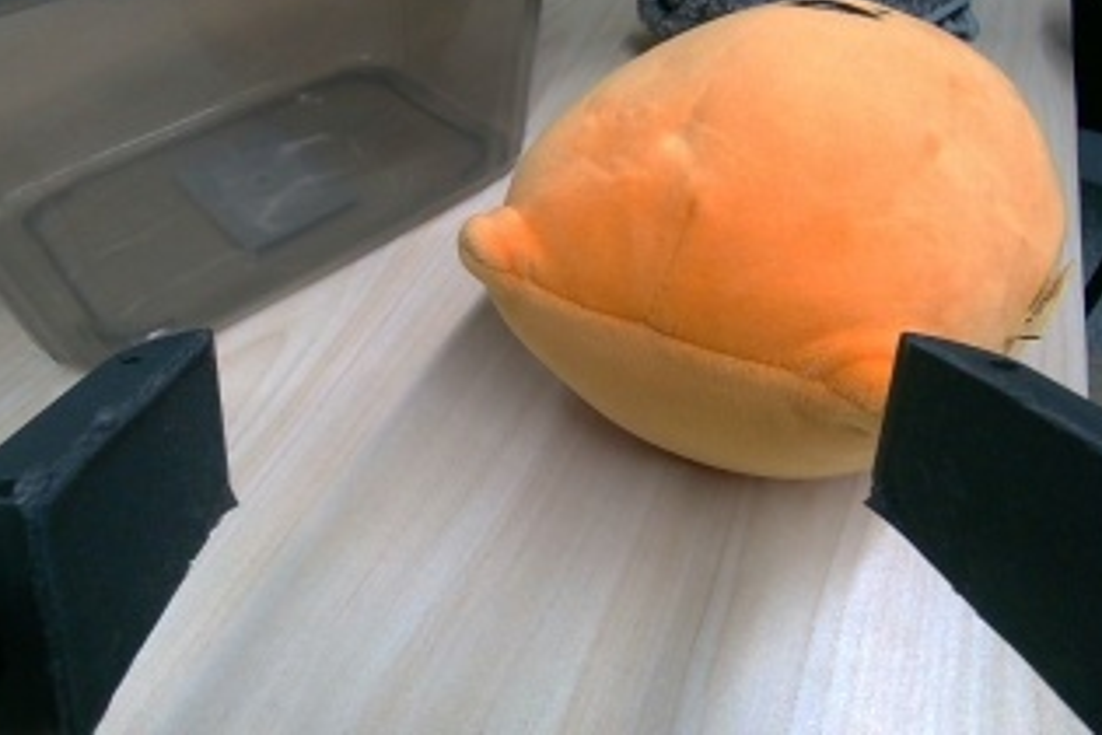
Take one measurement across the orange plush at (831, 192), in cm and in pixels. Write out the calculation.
Physical span ≈ 11.9 cm
Edges: (586, 397), (987, 64)
Span in the image = √((987 - 586)² + (397 - 64)²) = 521 px
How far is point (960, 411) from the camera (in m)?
0.073
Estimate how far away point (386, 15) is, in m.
0.222
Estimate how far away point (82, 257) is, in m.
0.210
